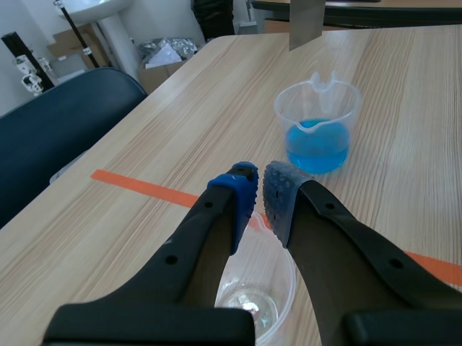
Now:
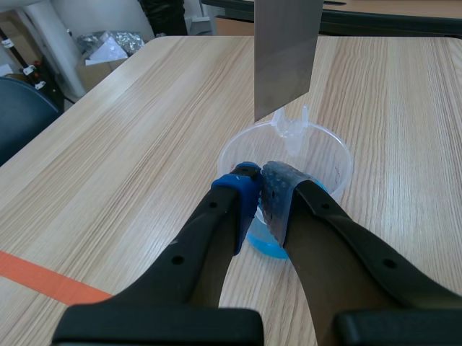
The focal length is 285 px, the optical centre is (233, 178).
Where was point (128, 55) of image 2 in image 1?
[182, 59]
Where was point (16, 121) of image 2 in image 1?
[117, 100]
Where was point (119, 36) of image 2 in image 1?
[174, 42]
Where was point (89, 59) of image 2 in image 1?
[148, 63]
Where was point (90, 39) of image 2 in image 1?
[150, 45]
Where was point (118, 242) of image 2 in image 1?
[200, 169]
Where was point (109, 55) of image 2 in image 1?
[165, 59]
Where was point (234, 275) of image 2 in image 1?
hidden
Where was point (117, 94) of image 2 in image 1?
[189, 79]
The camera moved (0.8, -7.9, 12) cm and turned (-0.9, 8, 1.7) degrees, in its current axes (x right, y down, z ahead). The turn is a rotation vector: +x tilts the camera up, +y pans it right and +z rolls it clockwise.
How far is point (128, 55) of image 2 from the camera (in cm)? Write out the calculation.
In image 1: (182, 59)
Lens distortion: small
Corrected for the turn = (182, 59) rotated by (0.9, -8, -1.7) degrees = (135, 51)
Shift in x = 135 - 128 = 7 px, too small to triangulate
Depth ≈ 195.3 cm
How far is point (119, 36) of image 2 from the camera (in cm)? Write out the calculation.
In image 1: (174, 42)
Lens distortion: small
Corrected for the turn = (174, 42) rotated by (0.9, -8, -1.7) degrees = (126, 33)
Shift in x = 126 - 119 = 7 px, too small to triangulate
Depth ≈ 198.6 cm
